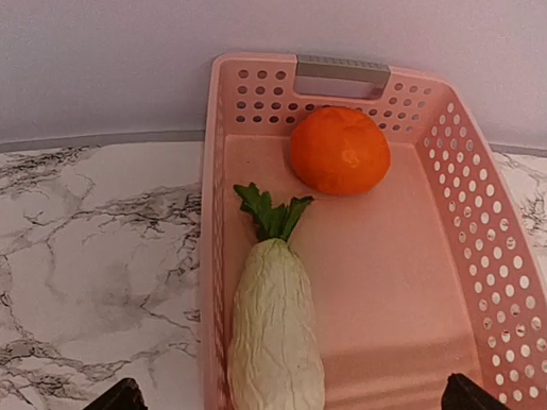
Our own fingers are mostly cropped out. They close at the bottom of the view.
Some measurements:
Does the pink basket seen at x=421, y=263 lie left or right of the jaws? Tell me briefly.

The pink basket seen at x=421, y=263? right.

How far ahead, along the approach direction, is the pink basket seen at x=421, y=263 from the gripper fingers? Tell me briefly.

Close to 174 mm.

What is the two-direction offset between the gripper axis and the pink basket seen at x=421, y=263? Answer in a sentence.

Go 106 mm right and 65 mm down.

